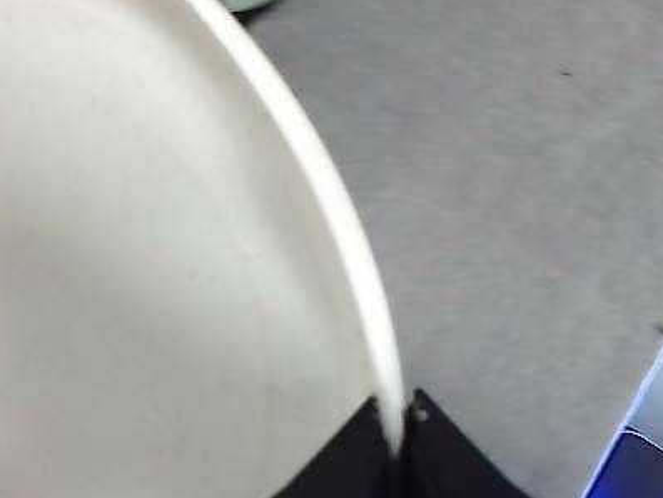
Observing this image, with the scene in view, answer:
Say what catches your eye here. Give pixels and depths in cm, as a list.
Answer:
- cream plate [70, 281]: 16.9 cm

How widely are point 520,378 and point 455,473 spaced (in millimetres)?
304

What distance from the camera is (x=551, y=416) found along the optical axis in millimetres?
379

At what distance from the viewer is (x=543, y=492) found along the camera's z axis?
0.367m

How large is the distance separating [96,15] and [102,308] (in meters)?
0.060

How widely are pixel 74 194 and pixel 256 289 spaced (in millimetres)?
46

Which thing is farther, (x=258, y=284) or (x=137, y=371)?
(x=137, y=371)

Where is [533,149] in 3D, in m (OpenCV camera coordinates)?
(0.117, -0.058, 0.434)

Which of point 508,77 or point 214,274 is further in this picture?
point 508,77

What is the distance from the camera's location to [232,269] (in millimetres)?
148

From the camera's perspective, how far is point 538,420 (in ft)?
1.243

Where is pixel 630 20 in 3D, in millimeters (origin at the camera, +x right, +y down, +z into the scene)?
(186, -143, 464)

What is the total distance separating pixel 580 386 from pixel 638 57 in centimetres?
21.0

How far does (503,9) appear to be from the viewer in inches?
18.52

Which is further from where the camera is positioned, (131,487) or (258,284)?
(131,487)

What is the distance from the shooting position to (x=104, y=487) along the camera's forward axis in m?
0.177

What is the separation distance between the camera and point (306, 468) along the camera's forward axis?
101 mm

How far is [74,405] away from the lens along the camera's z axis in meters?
0.177
